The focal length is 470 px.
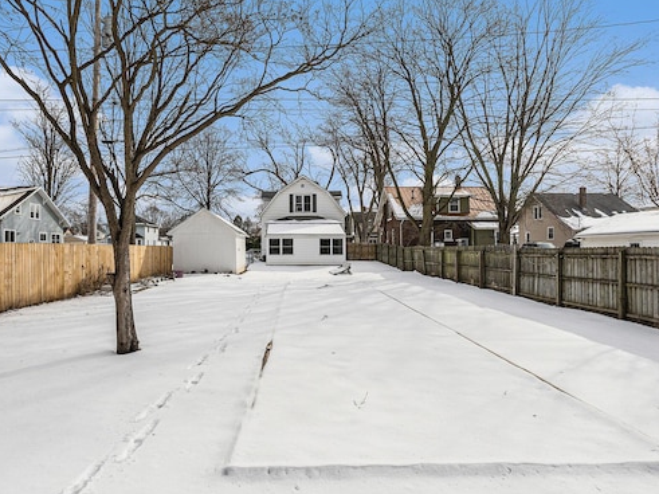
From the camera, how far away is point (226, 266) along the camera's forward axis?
25386 mm

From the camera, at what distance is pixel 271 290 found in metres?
15.4

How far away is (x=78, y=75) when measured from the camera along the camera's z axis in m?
6.26

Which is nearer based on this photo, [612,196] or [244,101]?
[244,101]

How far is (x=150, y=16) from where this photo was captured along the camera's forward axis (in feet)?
19.8

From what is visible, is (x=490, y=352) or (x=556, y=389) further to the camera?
(x=490, y=352)

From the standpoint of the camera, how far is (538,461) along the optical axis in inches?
121

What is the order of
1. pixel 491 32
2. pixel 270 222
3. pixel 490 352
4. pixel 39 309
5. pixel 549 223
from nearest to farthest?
pixel 490 352 → pixel 39 309 → pixel 491 32 → pixel 270 222 → pixel 549 223

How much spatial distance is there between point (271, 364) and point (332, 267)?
2343cm

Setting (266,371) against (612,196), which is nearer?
(266,371)

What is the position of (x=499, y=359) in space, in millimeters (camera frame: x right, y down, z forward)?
(2066, 1363, 5869)

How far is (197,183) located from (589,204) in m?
33.8

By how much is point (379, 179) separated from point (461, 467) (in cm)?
3081

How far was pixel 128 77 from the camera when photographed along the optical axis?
6.70 m

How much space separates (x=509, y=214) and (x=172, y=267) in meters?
16.9

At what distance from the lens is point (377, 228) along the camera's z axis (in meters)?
49.5

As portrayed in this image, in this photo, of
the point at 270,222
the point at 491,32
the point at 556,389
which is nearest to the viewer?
the point at 556,389

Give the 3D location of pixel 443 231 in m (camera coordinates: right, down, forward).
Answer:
(9.62, -1.31, 40.66)

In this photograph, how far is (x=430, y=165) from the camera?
23152 mm

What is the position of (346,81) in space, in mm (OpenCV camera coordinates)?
(810, -7895, 22653)

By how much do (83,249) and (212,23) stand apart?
10821mm

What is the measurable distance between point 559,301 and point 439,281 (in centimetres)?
809

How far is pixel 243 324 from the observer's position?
28.5ft
